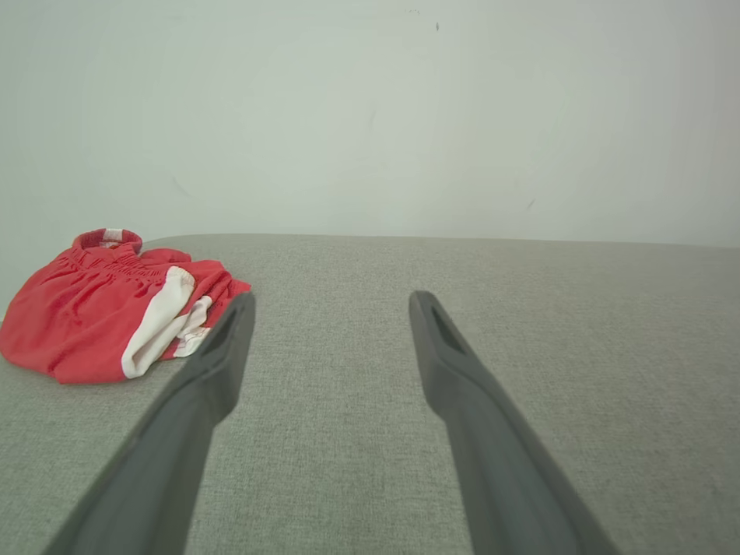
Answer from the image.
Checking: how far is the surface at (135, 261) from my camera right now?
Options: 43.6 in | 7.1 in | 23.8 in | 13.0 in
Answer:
13.0 in
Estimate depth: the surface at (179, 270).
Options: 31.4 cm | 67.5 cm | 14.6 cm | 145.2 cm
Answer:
31.4 cm
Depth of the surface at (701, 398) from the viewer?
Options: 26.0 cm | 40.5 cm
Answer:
26.0 cm
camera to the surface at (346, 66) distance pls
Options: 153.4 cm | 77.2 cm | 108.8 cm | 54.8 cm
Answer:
54.8 cm
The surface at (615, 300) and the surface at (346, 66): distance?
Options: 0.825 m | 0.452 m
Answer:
0.452 m
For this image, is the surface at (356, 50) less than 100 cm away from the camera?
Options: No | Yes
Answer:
Yes
